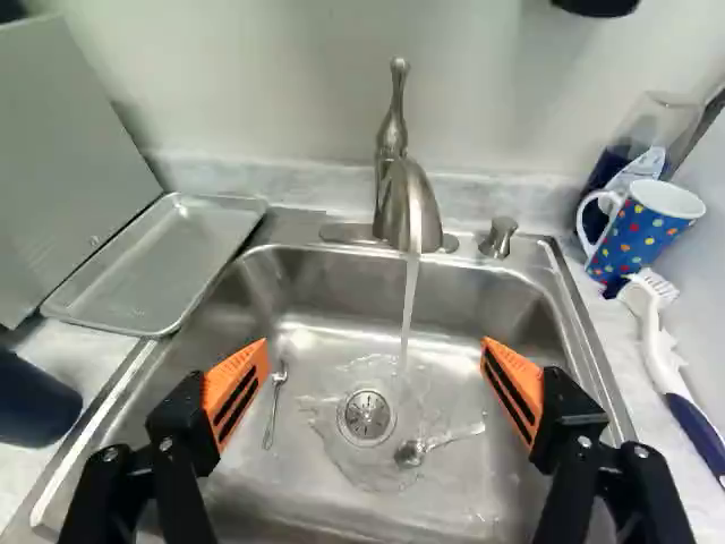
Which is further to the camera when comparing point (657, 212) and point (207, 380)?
point (657, 212)

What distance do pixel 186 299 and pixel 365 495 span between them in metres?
0.420

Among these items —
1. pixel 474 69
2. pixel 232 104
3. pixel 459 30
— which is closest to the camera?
pixel 459 30

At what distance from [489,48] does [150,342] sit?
625 millimetres

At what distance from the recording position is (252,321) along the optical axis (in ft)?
1.728

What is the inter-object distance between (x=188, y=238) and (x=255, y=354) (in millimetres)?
480

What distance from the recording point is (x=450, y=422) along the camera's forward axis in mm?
492

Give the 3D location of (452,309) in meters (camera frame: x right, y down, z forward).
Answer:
(0.154, 0.051, 0.524)

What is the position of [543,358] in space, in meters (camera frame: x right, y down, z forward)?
(0.253, 0.112, 0.400)

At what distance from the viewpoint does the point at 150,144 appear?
55.5 cm

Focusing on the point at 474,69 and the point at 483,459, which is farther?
the point at 483,459

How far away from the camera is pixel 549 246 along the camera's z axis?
493mm

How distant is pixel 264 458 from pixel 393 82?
0.598 meters

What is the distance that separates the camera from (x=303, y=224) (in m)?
0.543

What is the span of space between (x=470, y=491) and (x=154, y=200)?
0.792m

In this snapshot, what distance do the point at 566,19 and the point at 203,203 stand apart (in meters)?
0.682

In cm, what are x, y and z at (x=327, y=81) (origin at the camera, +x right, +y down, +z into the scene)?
(-7.2, -32.3, 42.6)

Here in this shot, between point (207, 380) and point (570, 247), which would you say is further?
point (570, 247)

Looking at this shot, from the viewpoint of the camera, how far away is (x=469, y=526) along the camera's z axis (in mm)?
395

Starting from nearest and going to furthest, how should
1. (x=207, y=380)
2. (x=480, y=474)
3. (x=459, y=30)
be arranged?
(x=207, y=380)
(x=459, y=30)
(x=480, y=474)

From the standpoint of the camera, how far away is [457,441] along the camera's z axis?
1.551 ft

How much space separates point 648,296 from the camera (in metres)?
0.363

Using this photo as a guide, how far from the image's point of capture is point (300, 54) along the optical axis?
1.330 ft
